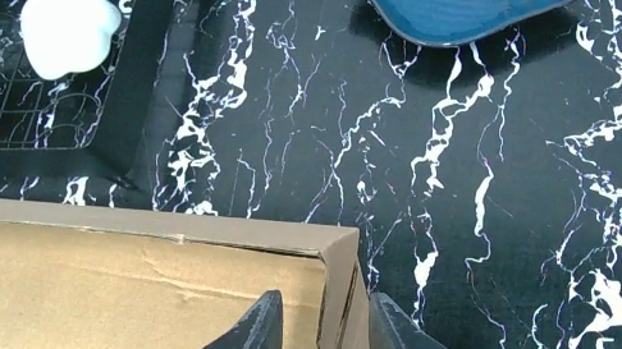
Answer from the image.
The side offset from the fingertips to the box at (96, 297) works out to 9 cm left.
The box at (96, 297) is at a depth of 20 cm.
